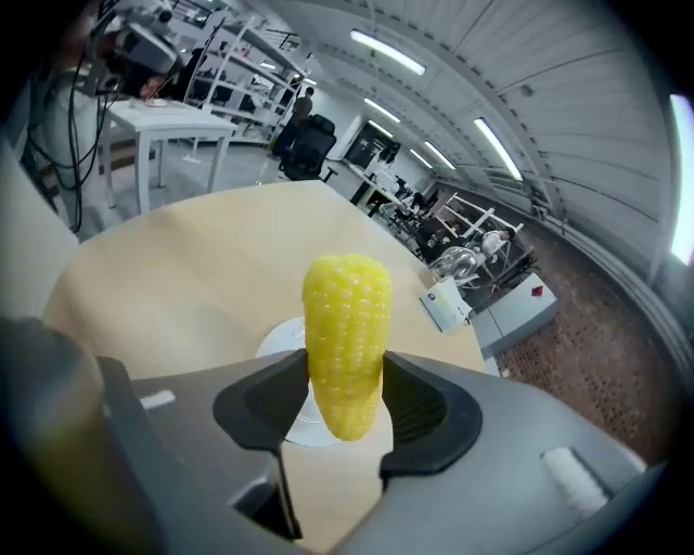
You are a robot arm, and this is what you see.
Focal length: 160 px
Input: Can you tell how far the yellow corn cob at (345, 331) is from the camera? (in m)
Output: 0.080 m
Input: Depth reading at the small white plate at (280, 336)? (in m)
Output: 0.182 m
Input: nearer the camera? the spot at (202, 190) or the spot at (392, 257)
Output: The spot at (392, 257)
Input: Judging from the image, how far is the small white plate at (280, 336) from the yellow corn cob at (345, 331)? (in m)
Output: 0.138 m
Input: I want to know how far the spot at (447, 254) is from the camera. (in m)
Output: 0.573 m
